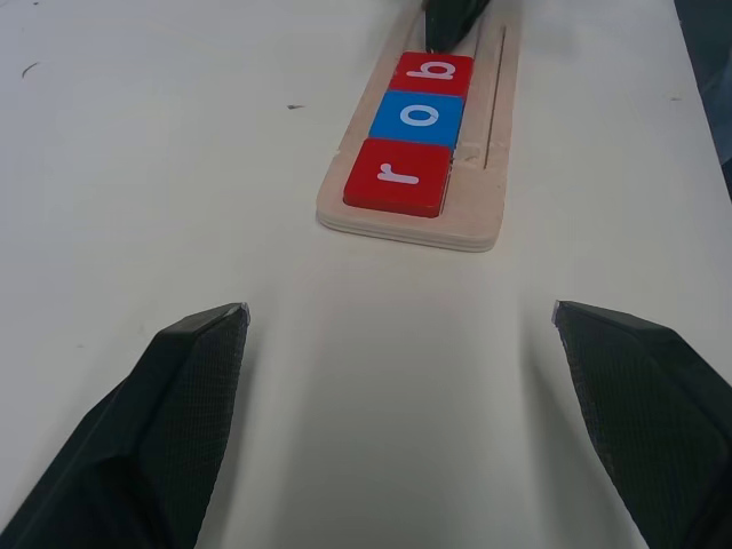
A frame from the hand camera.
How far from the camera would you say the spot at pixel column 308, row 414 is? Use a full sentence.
The camera is separated from the spot at pixel column 308, row 414 by 10.8 cm.
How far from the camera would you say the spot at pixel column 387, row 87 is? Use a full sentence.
The camera is separated from the spot at pixel column 387, row 87 by 17.7 cm.
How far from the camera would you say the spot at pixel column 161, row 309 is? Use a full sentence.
The camera is separated from the spot at pixel column 161, row 309 by 12.8 cm.
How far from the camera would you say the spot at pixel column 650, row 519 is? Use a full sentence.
The camera is separated from the spot at pixel column 650, row 519 by 7.1 cm.
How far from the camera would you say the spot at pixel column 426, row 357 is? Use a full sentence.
The camera is separated from the spot at pixel column 426, row 357 by 11.6 cm.
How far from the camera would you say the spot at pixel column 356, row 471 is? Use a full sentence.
The camera is separated from the spot at pixel column 356, row 471 by 10.1 cm.
